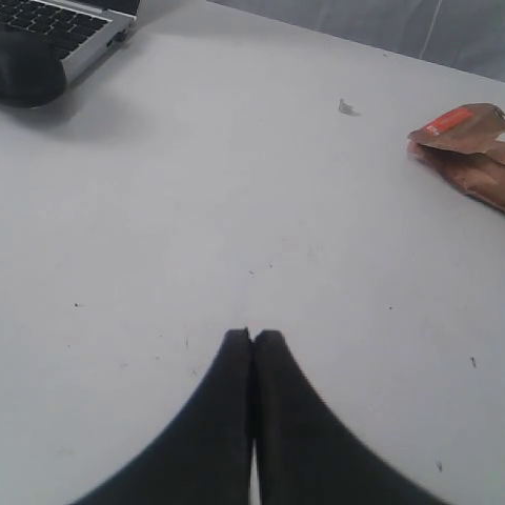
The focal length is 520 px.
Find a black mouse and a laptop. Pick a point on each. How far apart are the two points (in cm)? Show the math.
Black mouse: at (16, 66), depth ≈ 38.8 cm
Laptop: at (37, 24), depth ≈ 50.6 cm
Gap across the image ≈ 8.3 cm
Depth gap = 50.6 − 38.8 = 11.8 cm
Total distance = √(gap across the image² + depth gap²) = √(8.3² + 11.8²) = 14.4 cm
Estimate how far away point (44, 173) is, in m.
0.37
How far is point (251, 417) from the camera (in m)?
0.09
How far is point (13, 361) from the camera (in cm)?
25.9
